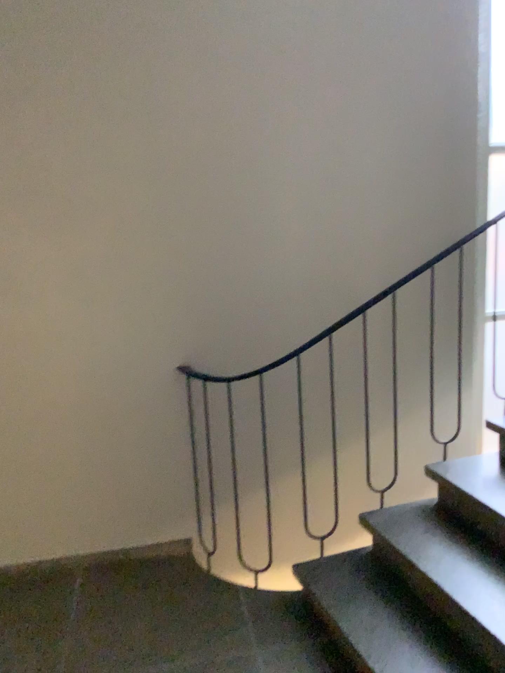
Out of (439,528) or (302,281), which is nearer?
(439,528)

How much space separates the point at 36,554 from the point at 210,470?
2.77 ft

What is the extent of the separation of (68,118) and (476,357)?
6.61ft

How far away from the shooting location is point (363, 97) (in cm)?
246

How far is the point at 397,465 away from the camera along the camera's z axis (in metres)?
2.78

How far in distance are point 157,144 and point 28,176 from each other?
536mm

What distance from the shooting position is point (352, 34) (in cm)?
241

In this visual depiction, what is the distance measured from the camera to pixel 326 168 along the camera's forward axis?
2.48 m

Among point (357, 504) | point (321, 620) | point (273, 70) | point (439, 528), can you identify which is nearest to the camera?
point (321, 620)

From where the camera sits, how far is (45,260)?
231 cm

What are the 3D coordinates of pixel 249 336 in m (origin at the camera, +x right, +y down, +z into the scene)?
(-0.01, 0.03, 2.54)

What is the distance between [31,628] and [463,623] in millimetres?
1557

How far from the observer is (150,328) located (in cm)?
244

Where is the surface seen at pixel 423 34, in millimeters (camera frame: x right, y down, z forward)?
(766, -1313, 2473)

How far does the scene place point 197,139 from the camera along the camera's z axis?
2.35 meters

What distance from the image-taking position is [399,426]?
9.00 ft

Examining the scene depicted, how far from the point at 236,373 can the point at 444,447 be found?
1.00 meters

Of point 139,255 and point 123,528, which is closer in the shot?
point 139,255

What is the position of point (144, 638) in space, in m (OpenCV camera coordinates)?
(-0.40, 1.15, 2.06)

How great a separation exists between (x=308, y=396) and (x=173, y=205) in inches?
42.2

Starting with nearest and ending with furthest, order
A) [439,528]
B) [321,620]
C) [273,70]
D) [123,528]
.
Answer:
[321,620]
[439,528]
[273,70]
[123,528]

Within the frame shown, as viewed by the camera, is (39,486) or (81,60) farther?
(39,486)

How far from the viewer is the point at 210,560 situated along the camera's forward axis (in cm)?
263
